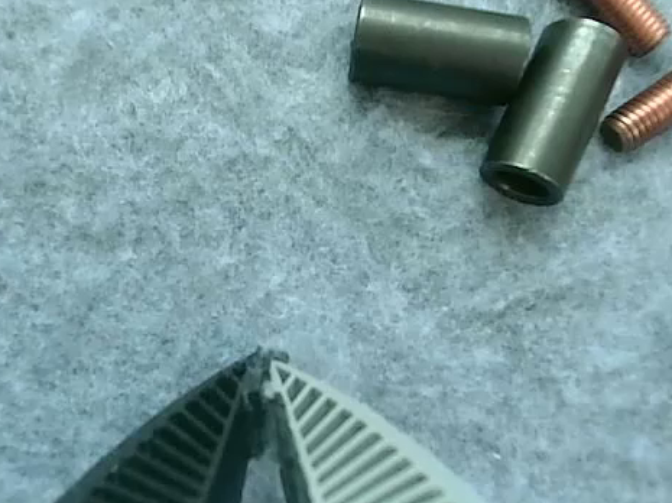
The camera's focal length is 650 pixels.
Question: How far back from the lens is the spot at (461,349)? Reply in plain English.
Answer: Looking through the camera, the spot at (461,349) is about 13.8 cm away.

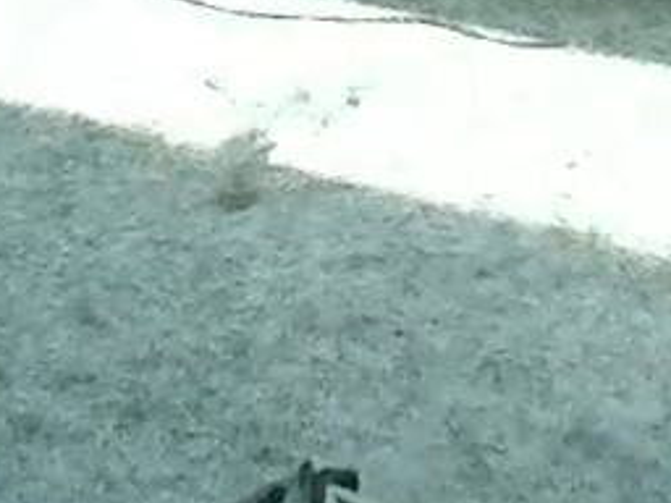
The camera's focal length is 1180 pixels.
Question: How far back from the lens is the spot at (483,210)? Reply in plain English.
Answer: Looking through the camera, the spot at (483,210) is about 31.8 cm away.

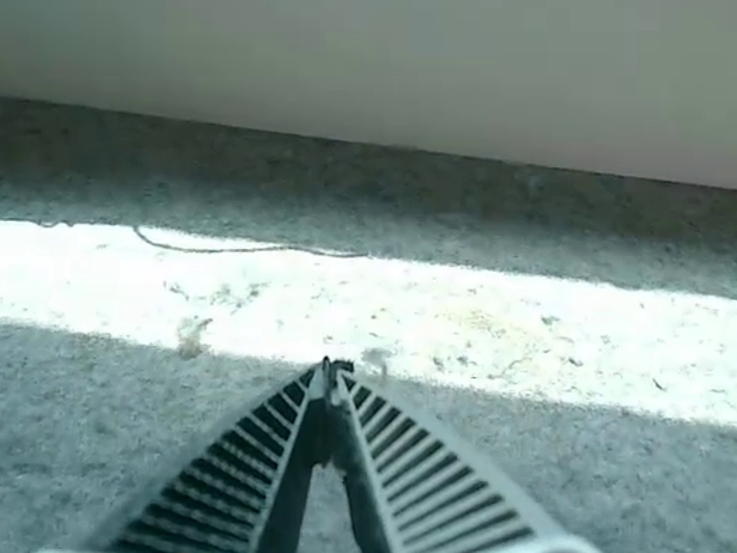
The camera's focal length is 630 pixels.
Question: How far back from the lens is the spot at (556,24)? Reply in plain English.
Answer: Looking through the camera, the spot at (556,24) is about 42.1 cm away.

